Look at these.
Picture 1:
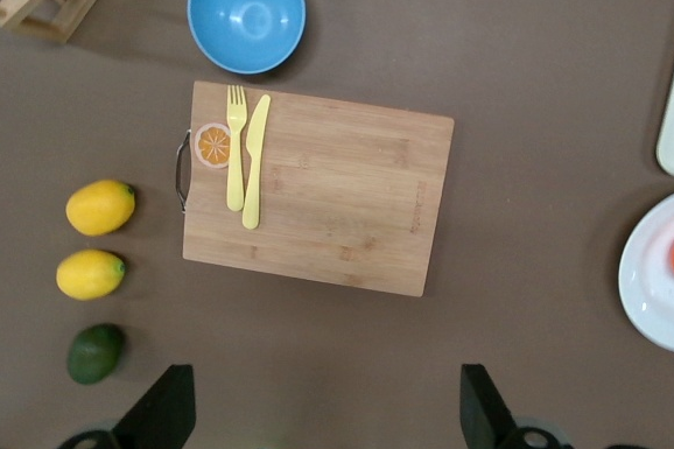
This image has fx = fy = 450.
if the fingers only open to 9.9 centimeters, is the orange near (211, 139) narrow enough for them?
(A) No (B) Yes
B
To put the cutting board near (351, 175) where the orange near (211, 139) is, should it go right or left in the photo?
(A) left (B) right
A
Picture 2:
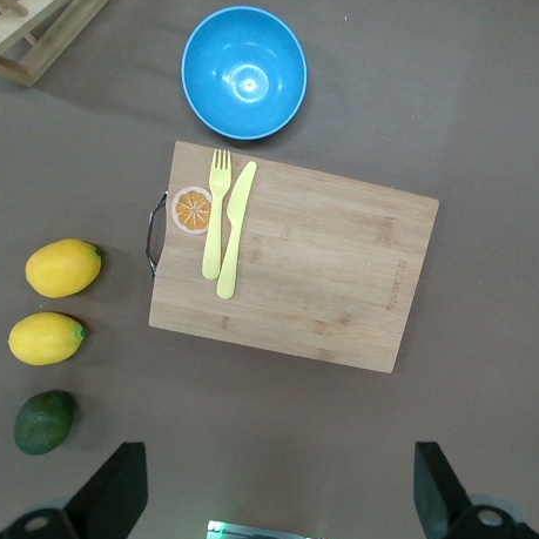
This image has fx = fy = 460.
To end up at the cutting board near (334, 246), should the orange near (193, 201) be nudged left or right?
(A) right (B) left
A
